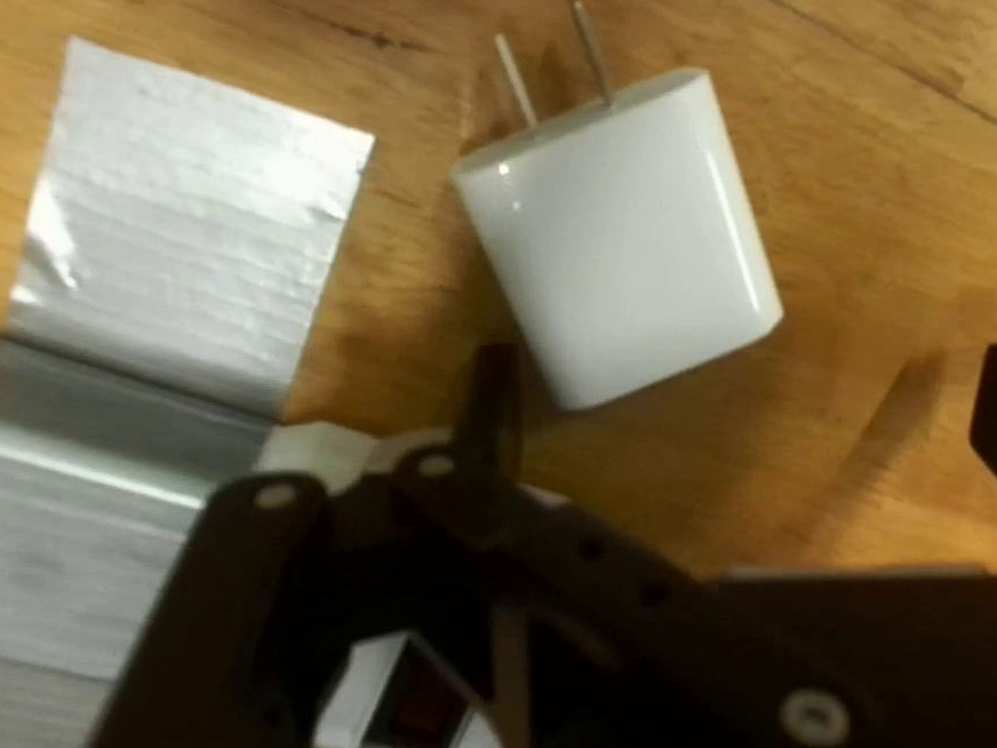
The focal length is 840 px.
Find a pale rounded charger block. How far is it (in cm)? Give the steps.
Location: (601, 195)
Opposite edges: (505, 292), (745, 191)
Size in pixels = √((745 - 505)² + (292 - 191)²) = 260 px
Actual size ≈ 4.2 cm
Distance from the camera = focal length · actual size / size in pixels = 840 · 4.2 / 260 = 13.6 cm
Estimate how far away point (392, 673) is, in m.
0.145
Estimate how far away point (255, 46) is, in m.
0.137
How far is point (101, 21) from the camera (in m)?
0.133
